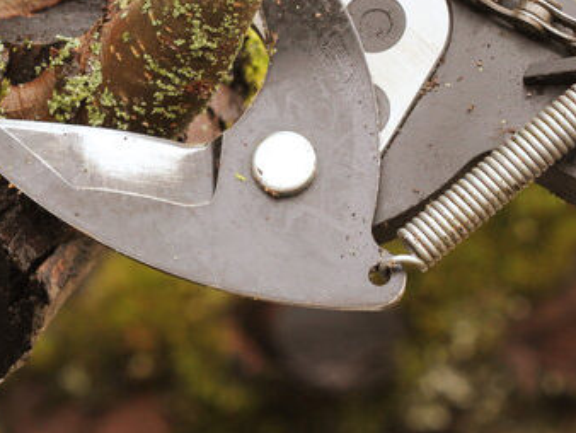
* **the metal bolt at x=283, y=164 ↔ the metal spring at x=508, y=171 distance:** 45 mm
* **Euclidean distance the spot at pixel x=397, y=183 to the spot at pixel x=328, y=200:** 16 mm
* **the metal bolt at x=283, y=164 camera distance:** 307 mm
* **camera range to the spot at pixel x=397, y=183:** 315 mm
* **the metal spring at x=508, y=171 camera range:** 304 mm
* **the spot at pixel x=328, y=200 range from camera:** 309 mm
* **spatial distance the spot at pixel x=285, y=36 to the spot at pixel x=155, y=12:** 29 mm
